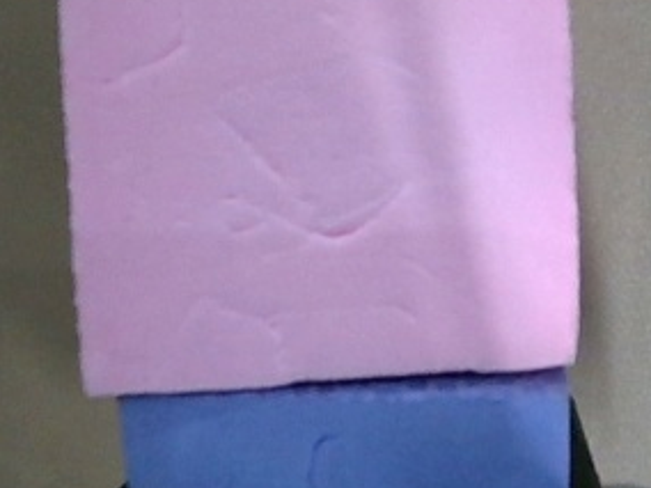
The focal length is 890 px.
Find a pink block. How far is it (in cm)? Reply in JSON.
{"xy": [324, 134], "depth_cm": 10.5}
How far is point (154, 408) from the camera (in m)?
0.106
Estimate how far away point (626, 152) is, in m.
0.165
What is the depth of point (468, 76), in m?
0.106
